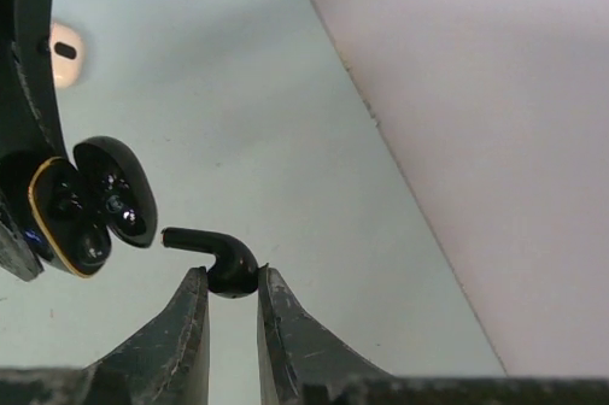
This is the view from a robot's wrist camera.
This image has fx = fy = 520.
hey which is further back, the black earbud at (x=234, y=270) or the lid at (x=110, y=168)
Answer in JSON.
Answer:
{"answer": "lid"}
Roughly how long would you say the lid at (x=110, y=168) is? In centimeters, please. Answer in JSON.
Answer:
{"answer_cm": 4.7}
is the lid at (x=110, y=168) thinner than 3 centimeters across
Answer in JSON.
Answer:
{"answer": true}
